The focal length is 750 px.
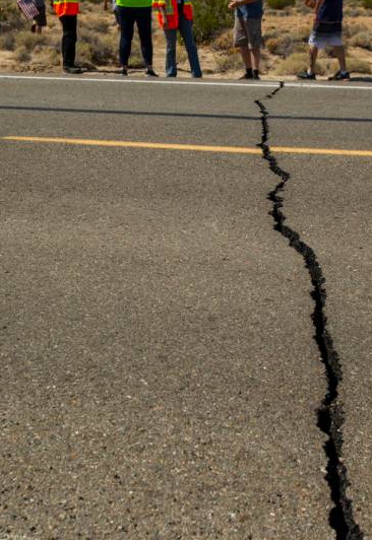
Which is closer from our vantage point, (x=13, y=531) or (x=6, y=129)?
(x=13, y=531)

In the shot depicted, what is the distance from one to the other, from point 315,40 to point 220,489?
9158 millimetres

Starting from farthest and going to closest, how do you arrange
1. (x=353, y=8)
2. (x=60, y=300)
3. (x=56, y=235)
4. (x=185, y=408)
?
(x=353, y=8), (x=56, y=235), (x=60, y=300), (x=185, y=408)

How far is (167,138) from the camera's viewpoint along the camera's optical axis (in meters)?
6.54

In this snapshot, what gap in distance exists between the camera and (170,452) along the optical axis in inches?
97.7

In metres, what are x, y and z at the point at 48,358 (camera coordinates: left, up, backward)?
(0.57, -0.37, -3.09)

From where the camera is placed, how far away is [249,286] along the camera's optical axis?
148 inches

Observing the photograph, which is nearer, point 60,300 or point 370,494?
point 370,494

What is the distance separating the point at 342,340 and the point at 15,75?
327 inches

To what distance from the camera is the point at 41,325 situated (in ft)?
11.1

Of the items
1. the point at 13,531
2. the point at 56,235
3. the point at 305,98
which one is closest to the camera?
the point at 13,531

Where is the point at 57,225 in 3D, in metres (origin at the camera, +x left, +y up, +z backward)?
(0.78, 0.27, -4.57)

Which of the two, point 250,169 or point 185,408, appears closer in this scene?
point 185,408

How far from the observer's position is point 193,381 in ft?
9.57

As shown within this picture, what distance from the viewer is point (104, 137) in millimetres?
6596

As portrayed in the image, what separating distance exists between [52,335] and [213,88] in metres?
6.38

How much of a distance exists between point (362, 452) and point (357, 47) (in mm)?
17528

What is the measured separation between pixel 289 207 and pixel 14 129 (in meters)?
3.21

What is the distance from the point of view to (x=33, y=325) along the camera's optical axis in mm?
3385

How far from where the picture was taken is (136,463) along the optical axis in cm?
243

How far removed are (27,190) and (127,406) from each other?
2.84 meters

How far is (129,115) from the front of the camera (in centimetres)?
754

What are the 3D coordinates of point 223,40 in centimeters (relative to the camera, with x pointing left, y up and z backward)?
(-86, 530, -1763)
